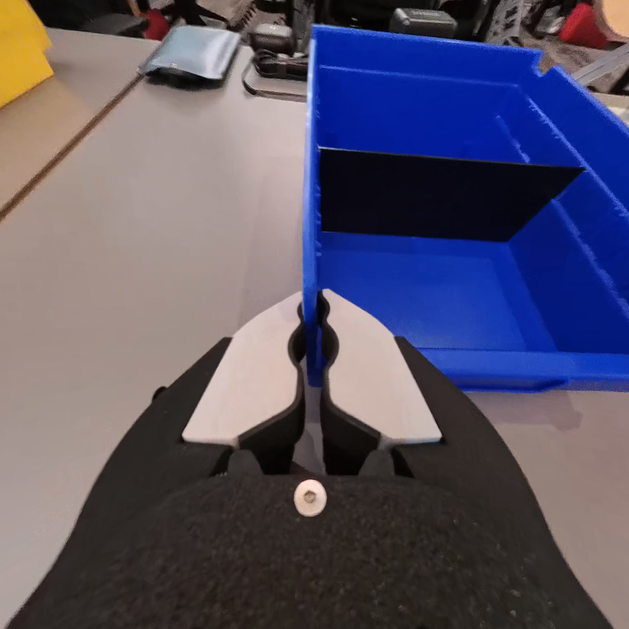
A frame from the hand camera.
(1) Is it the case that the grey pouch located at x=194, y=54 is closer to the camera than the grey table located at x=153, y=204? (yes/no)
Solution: No
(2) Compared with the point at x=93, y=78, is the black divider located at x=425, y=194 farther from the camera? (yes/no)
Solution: No
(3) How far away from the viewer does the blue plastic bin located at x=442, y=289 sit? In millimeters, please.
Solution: I'd say 224mm.
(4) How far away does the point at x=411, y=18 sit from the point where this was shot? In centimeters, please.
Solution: It's about 31.9cm away.
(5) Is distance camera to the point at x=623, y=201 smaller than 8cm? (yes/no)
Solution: No
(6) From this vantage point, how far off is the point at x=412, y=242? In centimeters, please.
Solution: I'd say 24.7cm.
